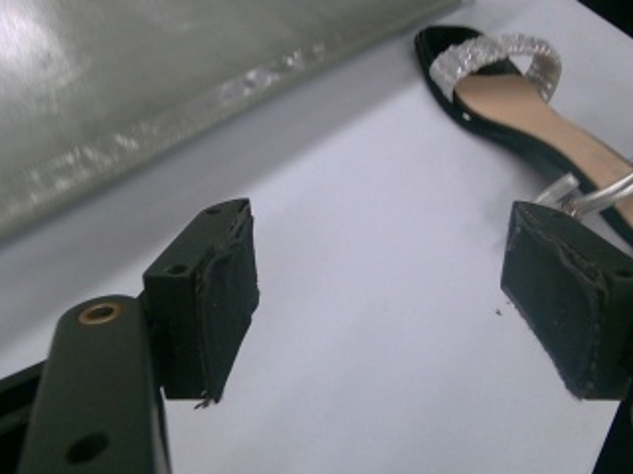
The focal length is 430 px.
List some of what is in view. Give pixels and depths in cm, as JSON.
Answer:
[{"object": "table sandal", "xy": [568, 157], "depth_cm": 26.0}]

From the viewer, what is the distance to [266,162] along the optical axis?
261mm

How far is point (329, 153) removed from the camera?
0.275 m

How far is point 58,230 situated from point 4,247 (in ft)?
0.072

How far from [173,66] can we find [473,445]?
280mm

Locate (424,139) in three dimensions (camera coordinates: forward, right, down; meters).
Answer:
(0.298, 0.077, -0.069)

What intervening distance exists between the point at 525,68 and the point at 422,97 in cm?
12.7

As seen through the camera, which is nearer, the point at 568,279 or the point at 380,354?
the point at 568,279

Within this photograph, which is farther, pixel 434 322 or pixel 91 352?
pixel 434 322

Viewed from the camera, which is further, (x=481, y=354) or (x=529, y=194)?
(x=529, y=194)

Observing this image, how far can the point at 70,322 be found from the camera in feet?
0.240

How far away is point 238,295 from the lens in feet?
0.311

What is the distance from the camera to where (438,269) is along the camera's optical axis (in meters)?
0.247

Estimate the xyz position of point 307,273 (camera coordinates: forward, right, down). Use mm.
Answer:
(230, -4, 19)

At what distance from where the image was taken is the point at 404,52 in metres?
0.343

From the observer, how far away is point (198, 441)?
183mm

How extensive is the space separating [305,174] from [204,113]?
71mm

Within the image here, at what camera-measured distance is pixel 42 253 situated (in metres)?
0.211
